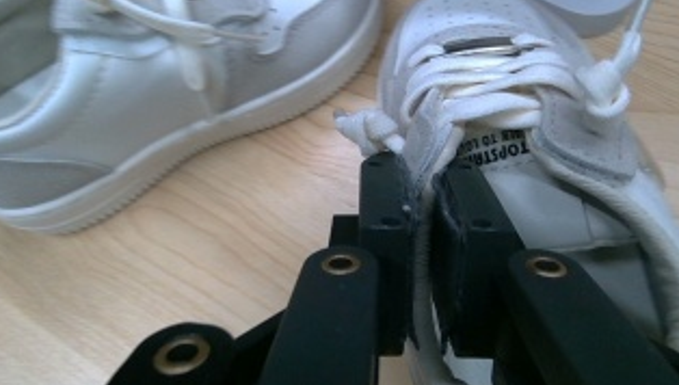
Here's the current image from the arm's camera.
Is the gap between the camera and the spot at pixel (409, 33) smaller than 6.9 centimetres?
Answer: No.
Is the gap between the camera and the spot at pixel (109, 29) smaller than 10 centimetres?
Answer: No.
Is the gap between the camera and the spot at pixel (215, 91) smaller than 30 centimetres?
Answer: Yes.
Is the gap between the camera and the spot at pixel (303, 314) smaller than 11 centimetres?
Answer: Yes.
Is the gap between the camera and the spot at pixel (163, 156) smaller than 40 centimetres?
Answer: Yes.
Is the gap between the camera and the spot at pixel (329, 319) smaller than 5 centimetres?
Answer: No.
